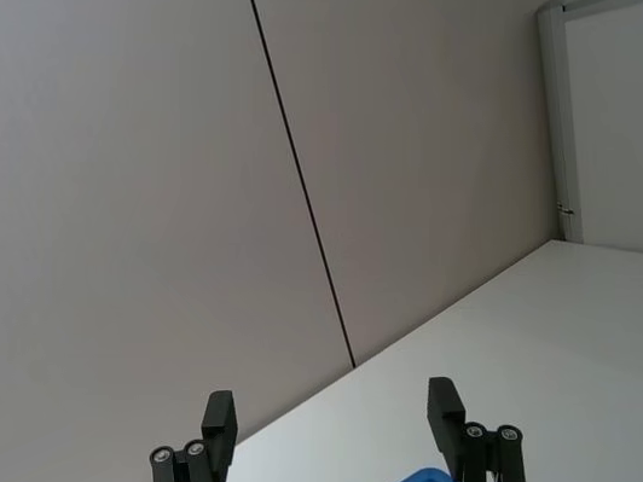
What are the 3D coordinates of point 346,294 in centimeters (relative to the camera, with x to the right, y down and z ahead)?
(3.0, 6.5, 58.3)

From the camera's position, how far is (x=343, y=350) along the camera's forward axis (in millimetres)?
592

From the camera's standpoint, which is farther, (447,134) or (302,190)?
(447,134)

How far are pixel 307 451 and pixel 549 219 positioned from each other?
0.552 meters

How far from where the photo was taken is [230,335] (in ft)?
1.648

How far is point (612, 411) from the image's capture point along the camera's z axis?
0.436 m

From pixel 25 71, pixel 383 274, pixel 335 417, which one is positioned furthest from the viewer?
pixel 383 274

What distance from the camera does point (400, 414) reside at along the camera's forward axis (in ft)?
1.637

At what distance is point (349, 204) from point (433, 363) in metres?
0.211

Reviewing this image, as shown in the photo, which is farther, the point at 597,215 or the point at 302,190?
the point at 597,215

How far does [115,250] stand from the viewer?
0.426 m

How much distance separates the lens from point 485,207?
0.696 metres

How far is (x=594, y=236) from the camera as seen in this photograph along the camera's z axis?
73.2 centimetres

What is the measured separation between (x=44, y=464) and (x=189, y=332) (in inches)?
6.63

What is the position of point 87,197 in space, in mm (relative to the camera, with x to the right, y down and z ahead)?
(-204, -38, 407)

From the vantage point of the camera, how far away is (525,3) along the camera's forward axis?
67.2 cm

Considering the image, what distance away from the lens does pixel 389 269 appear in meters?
0.615

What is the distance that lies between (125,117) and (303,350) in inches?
12.50

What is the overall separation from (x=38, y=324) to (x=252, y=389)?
0.229 meters

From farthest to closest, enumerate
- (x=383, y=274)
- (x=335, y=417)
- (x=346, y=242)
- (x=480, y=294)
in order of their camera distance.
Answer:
(x=480, y=294), (x=383, y=274), (x=346, y=242), (x=335, y=417)

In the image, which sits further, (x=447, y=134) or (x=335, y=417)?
(x=447, y=134)

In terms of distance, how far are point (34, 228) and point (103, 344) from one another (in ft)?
0.396

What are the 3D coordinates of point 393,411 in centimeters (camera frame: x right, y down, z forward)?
(7.6, 18.0, 50.5)
